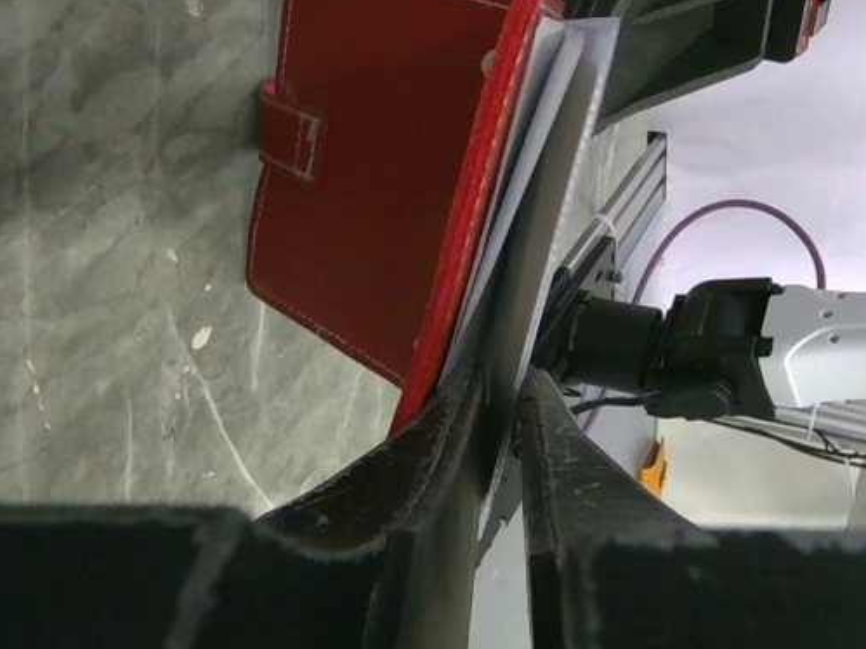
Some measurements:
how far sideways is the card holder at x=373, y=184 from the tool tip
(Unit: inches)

1.5 inches left

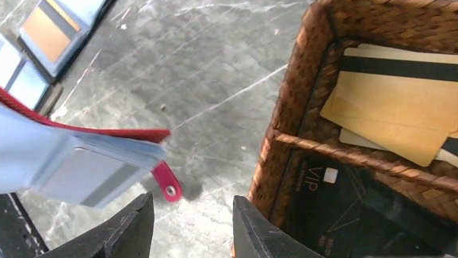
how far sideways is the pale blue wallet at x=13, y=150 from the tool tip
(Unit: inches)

4.5 inches left

